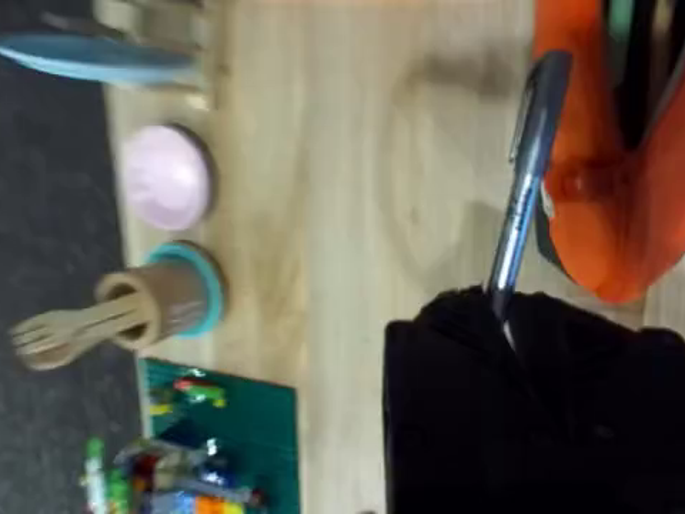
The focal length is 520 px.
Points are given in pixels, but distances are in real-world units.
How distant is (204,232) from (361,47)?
0.625 ft

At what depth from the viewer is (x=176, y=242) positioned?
0.429 metres

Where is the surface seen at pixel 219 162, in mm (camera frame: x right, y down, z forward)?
(-93, -72, 403)

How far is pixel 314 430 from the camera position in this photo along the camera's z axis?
427 millimetres

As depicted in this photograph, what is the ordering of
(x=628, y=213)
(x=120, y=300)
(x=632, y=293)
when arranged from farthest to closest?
(x=120, y=300) → (x=632, y=293) → (x=628, y=213)

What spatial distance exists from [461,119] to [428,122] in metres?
0.021

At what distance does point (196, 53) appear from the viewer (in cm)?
35.5

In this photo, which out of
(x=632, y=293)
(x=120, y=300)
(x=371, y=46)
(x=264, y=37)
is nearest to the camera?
(x=632, y=293)

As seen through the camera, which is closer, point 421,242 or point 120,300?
point 421,242

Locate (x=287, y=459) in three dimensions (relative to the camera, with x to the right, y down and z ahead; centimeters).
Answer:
(-4.6, 17.1, 44.3)

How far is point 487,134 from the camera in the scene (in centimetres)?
31.5

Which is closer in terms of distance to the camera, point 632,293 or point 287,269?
point 632,293

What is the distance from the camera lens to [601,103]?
203mm

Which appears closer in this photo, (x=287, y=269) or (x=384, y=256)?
(x=384, y=256)

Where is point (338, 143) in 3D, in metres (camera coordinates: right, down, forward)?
(-0.002, -0.078, 0.357)

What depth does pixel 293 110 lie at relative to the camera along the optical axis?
1.200 ft

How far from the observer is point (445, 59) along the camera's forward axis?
1.030 feet

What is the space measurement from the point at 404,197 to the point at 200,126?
16.9 cm

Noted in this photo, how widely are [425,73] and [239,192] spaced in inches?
6.55

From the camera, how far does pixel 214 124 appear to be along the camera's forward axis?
396 millimetres

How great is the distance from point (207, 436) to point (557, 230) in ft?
1.172

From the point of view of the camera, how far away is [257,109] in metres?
0.377

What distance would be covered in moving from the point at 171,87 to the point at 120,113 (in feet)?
0.311
